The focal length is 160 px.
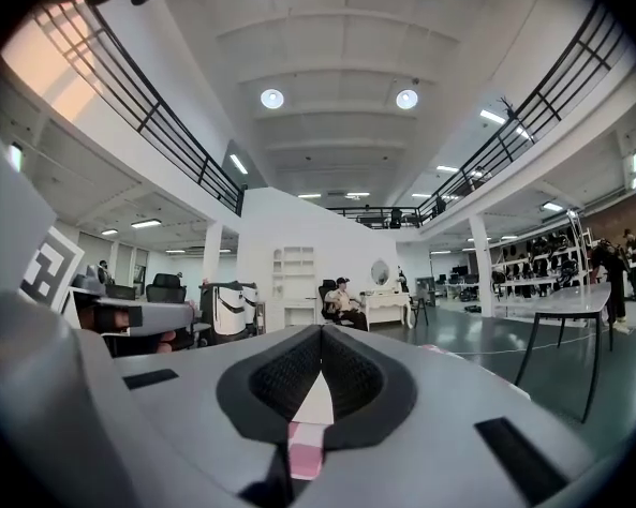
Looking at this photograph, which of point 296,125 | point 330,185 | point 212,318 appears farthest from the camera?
point 330,185

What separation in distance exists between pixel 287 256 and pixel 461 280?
662.1 cm

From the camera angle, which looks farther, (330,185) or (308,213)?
(330,185)

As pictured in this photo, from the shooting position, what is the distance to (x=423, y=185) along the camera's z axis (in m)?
6.017

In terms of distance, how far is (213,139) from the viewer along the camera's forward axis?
3026 millimetres

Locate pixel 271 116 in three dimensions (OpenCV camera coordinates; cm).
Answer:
(-144.8, -425.5, 402.6)

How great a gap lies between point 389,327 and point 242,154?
6.437m

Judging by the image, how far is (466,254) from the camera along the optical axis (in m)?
5.584

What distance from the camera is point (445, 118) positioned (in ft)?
9.390

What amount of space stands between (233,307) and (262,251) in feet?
5.151

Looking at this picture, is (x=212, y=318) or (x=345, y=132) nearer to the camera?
(x=212, y=318)

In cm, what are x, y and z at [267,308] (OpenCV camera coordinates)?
(-97.4, 105.3, 302.4)

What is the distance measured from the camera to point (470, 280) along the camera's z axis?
16.163 feet

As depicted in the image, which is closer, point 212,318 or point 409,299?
point 212,318

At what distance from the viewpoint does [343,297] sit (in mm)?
2953

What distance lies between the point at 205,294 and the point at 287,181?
6.407 metres

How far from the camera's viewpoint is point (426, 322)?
9.457 ft

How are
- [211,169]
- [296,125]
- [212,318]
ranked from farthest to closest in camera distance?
[296,125] > [211,169] > [212,318]

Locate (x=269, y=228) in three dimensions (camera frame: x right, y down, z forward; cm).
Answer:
(-115.8, -60.0, 379.9)

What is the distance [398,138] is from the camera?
184.16 inches

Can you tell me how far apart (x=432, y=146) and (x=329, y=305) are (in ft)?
17.731

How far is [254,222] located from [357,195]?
5867mm

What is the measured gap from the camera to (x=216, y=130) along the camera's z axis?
3022mm
